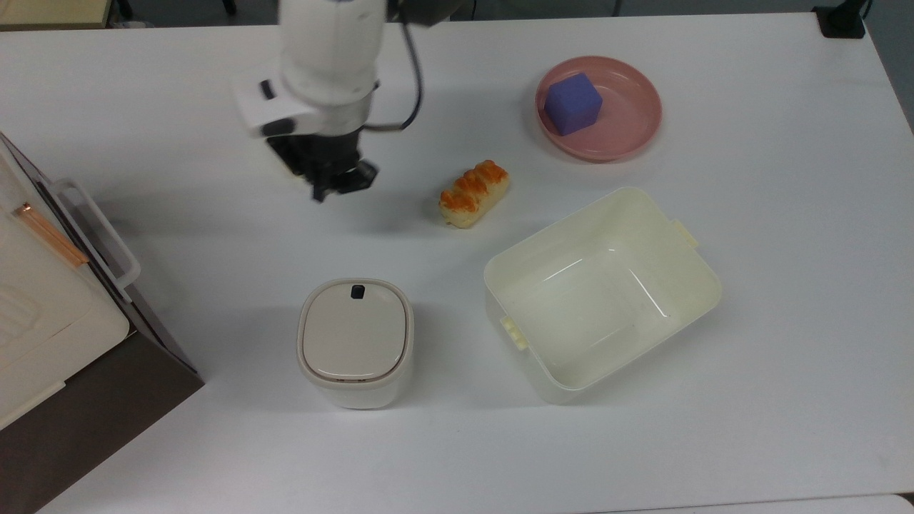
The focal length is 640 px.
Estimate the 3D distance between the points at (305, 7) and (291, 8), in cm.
1.8
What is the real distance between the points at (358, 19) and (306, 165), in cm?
25.4
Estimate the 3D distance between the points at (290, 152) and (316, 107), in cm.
16.3
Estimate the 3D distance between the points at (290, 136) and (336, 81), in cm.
12.8
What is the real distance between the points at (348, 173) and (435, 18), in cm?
21.6
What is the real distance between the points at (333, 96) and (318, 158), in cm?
10.7
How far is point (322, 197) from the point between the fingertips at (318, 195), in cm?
1.5
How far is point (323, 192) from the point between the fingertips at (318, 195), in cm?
2.6
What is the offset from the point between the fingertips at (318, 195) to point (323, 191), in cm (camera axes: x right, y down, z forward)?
1.0, -0.2, -2.4
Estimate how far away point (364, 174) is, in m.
0.709
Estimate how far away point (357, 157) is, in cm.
70.4
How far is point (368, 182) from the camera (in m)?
0.712
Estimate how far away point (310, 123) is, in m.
0.590
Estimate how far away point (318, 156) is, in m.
0.654
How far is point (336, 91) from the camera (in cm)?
56.1
